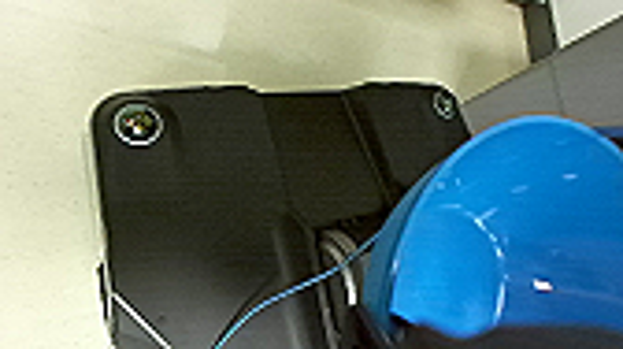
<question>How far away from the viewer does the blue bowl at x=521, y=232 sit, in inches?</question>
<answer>7.4 in</answer>
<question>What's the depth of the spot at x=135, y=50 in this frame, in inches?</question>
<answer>28.8 in</answer>
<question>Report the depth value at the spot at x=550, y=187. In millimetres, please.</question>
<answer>174 mm</answer>
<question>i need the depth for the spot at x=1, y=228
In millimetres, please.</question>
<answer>580 mm</answer>
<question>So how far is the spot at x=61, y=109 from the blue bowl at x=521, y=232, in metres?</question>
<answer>0.778 m</answer>
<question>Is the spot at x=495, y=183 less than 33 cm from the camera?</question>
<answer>yes</answer>
